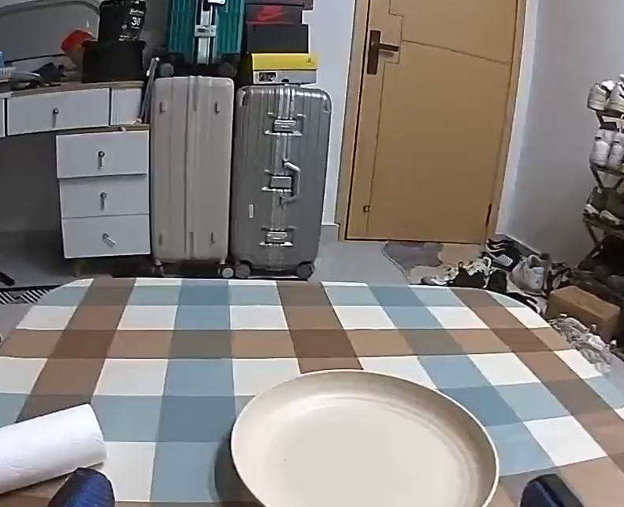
Q: What's the distance between point (358, 89) and point (334, 317)?
Options: 2.30 metres | 1.11 metres
A: 2.30 metres
Q: Say which is more distant from the camera: point (600, 70) or point (334, 317).
Options: point (600, 70) | point (334, 317)
A: point (600, 70)
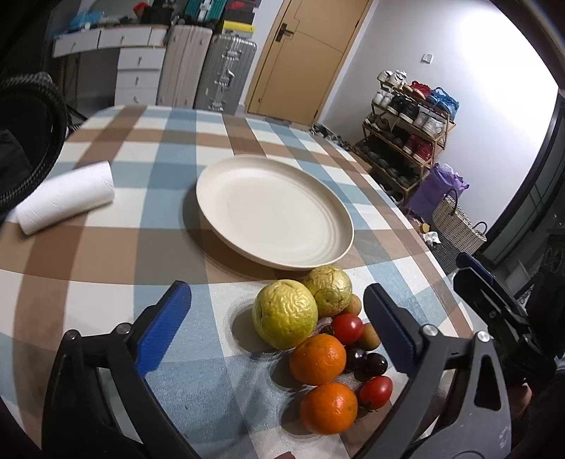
Q: What's the distance between point (226, 109) and point (369, 116)?
Options: 1.40 metres | 0.81 metres
A: 1.40 metres
Q: Say which is more distant from the camera: point (225, 283) or point (297, 58).
Options: point (225, 283) | point (297, 58)
A: point (297, 58)
